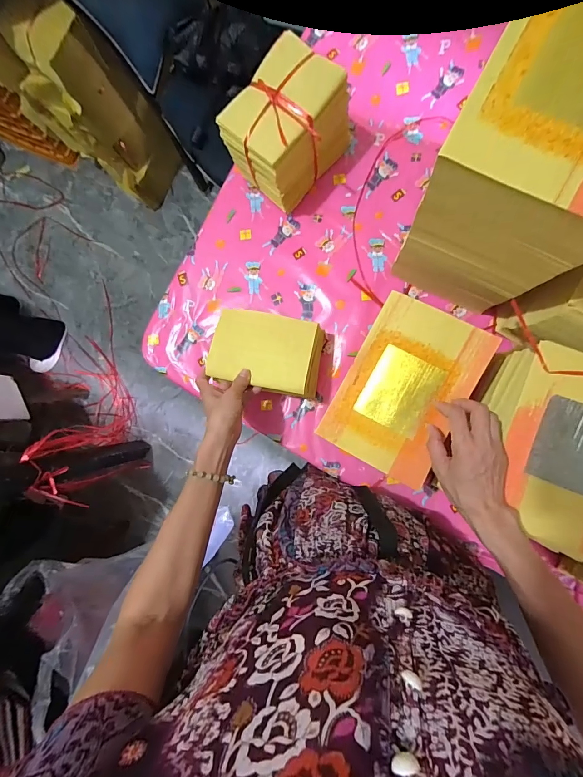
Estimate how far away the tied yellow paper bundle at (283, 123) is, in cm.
58.4
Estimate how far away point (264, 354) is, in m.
0.545
